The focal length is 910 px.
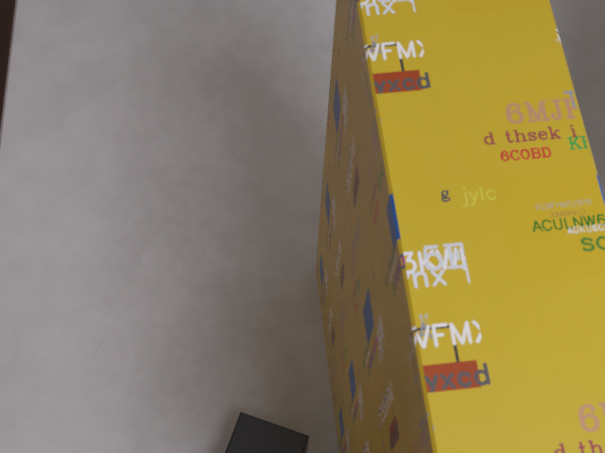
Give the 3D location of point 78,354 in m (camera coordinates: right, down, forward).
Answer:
(-0.122, 0.070, 0.493)

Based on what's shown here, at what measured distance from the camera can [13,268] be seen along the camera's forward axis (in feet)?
1.68

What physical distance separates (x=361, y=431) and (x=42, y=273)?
0.24 meters

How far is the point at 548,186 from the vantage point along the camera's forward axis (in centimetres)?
22.7

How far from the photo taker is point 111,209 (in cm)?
52.9

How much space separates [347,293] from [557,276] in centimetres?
14.3

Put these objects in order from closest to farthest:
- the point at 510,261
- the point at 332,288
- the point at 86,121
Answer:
the point at 510,261, the point at 332,288, the point at 86,121

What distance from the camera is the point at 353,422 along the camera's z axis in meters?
0.38

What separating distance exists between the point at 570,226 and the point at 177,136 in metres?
0.36

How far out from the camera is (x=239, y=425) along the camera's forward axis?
1.452 feet

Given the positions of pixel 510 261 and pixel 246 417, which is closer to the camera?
pixel 510 261

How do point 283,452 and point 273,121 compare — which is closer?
point 283,452

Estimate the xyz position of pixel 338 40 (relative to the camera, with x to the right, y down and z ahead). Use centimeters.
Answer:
(1.2, -6.2, 30.1)

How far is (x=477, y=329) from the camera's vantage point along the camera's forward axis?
0.21m

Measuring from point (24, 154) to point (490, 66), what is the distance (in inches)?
14.62

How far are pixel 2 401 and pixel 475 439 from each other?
1.136 ft

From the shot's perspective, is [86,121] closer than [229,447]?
No

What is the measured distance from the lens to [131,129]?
552 millimetres

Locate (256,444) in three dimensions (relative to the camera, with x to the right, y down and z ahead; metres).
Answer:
(-0.022, 0.105, 0.439)

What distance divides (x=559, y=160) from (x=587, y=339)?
47 mm

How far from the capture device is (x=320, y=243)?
45.9 centimetres

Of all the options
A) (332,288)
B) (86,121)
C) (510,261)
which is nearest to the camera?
(510,261)

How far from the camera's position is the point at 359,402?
346 mm
